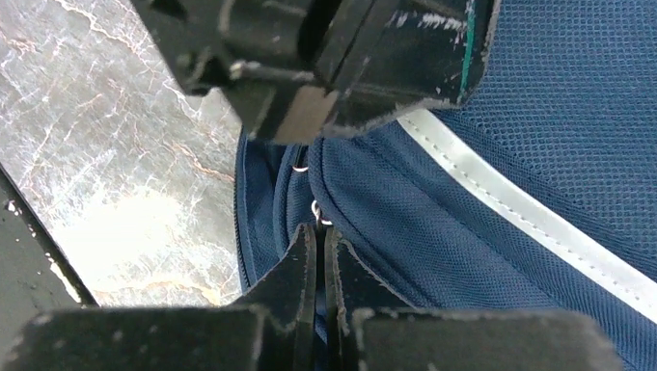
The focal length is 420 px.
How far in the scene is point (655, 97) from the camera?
0.13 meters

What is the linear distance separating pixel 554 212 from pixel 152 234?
187 millimetres

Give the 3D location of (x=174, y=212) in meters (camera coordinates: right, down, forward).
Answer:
(-0.082, 0.014, 0.222)

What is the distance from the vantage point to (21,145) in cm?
21.7

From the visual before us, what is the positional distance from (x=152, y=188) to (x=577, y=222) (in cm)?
19.5

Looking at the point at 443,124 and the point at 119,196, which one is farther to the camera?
the point at 119,196

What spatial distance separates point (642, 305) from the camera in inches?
4.88

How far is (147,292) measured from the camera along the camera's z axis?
216 mm

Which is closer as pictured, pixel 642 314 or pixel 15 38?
pixel 642 314

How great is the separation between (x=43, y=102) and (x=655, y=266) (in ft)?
0.91

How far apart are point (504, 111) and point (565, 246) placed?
0.150ft

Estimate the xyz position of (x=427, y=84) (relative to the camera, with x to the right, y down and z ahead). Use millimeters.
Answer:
(25, -26, 105)

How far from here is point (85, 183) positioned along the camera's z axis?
219 mm

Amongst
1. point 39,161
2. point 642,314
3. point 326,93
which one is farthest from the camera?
point 39,161

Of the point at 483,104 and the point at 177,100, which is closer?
the point at 483,104

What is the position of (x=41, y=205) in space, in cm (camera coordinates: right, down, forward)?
(-14.9, 1.1, 21.5)

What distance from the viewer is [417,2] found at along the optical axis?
82 millimetres

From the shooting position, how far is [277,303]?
3.14 inches

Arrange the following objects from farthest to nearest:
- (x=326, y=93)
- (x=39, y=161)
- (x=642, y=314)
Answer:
1. (x=39, y=161)
2. (x=642, y=314)
3. (x=326, y=93)

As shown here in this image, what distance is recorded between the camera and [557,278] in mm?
131

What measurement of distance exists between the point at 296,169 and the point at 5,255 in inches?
6.80

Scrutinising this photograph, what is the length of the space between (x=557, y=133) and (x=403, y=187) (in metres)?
0.05

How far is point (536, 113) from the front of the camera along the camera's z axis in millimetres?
128
